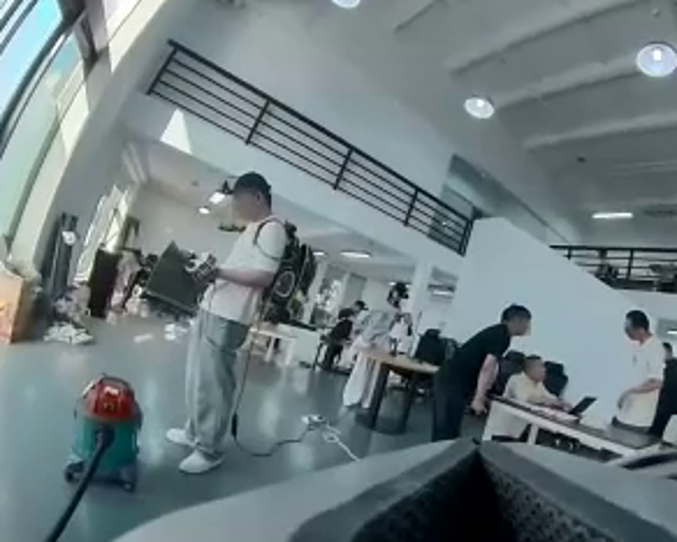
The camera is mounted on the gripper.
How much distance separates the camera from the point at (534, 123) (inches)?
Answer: 251.2 in.
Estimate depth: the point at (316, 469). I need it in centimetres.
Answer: 229.3 cm.
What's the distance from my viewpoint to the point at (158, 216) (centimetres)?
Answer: 812.2 cm.
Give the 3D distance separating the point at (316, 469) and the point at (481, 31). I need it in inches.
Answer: 256.1 in.
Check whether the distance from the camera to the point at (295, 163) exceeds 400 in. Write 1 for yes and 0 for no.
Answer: 0
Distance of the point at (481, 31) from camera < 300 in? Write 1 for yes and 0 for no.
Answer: 1
